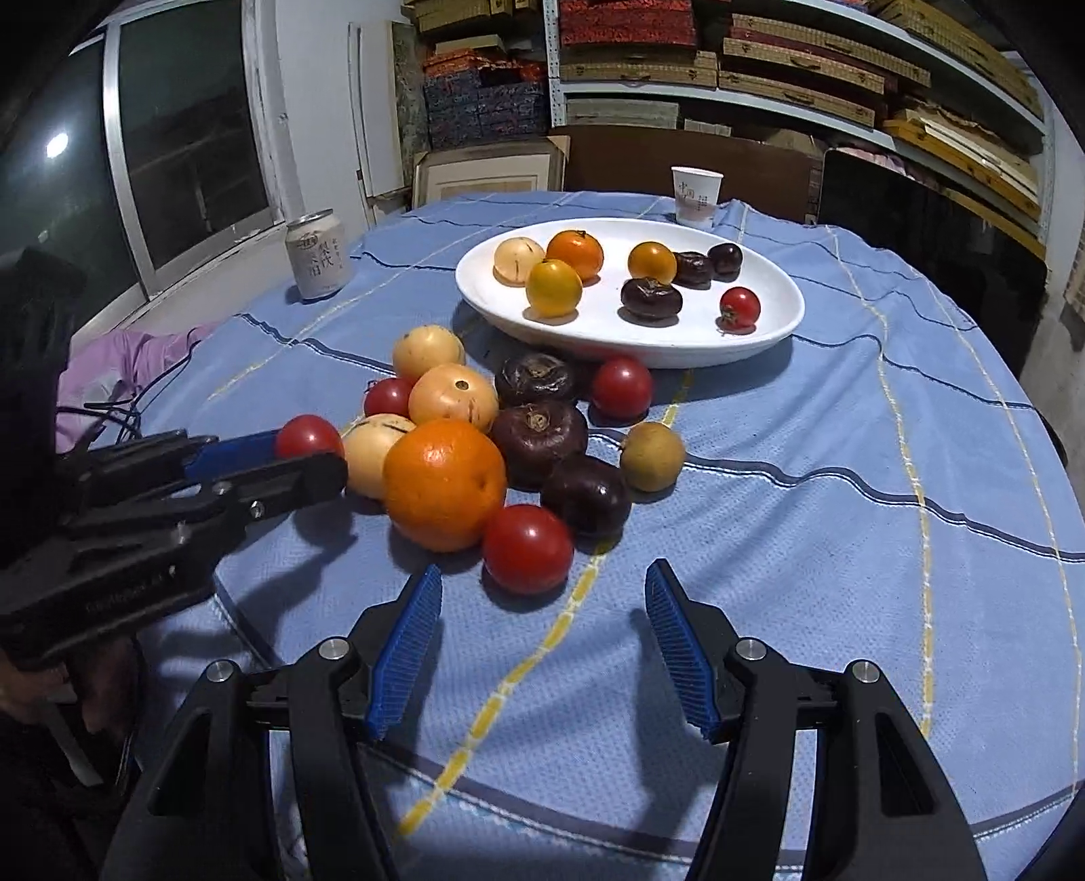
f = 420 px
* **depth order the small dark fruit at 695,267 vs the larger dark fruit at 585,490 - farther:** The small dark fruit
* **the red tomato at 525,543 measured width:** 2.9 centimetres
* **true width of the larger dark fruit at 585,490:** 3.1 centimetres
